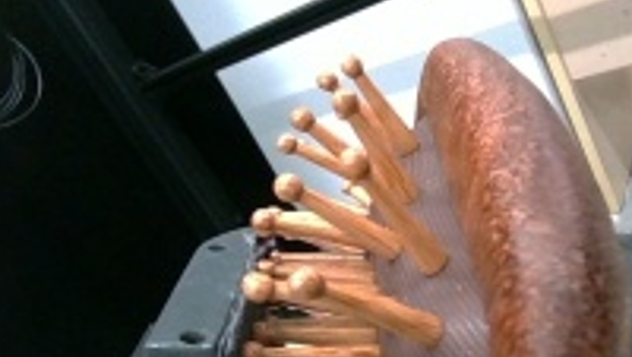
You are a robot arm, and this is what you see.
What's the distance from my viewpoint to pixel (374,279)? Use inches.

4.2 inches

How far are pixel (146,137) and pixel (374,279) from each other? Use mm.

1390 millimetres

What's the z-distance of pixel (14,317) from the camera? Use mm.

1331 millimetres

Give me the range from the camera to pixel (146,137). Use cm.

144.5 centimetres

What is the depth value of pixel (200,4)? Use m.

1.594 metres

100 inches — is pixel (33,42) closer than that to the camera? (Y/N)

Y

